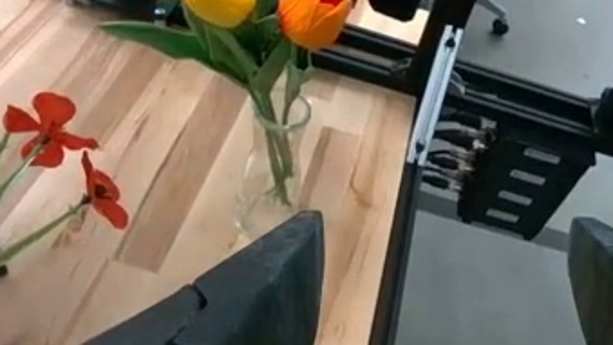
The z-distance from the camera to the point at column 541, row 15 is 2509 millimetres.
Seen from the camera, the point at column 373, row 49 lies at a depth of 720 millimetres.
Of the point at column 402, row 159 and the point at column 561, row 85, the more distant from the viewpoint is the point at column 561, row 85.
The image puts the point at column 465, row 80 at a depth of 706 millimetres.
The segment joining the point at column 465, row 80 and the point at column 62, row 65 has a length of 450 millimetres.
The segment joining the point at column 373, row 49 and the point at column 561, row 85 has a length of 1764 millimetres.
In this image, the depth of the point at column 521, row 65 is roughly 2253 millimetres.
